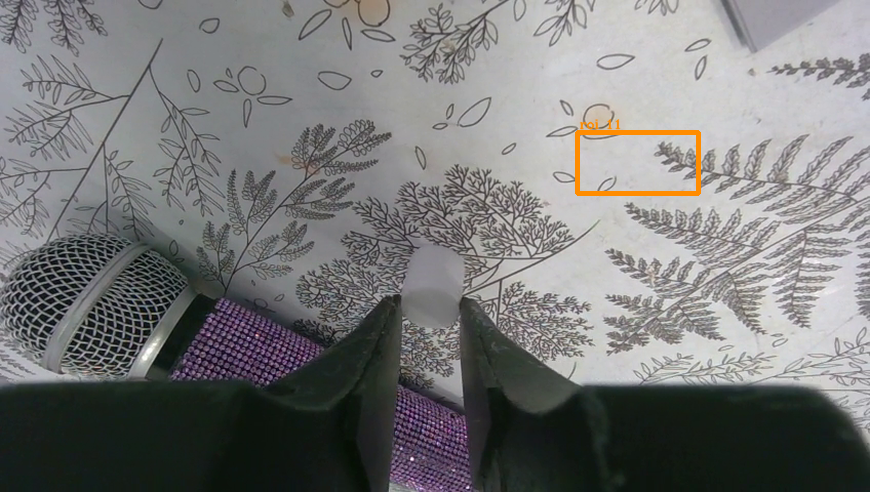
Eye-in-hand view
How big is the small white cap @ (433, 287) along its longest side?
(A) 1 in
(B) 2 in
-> (A) 1 in
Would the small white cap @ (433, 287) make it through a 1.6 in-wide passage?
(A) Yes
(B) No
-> (A) Yes
